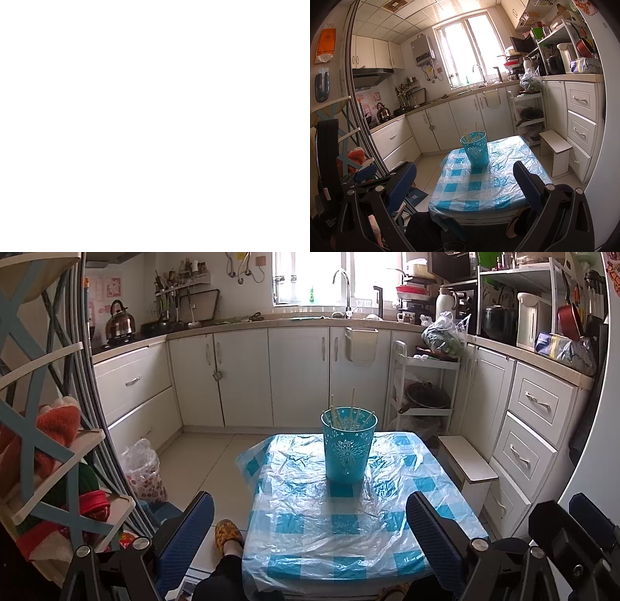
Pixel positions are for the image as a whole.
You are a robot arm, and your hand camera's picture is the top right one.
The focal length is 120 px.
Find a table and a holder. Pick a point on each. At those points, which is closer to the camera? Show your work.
Table: pixel (480, 192), depth ~ 43.7 cm
Holder: pixel (475, 149), depth ~ 55.9 cm
Comparison: 43.7 < 55.9
Answer: table
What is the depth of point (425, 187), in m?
1.172
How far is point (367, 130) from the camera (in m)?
0.694
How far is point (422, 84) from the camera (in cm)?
204.5
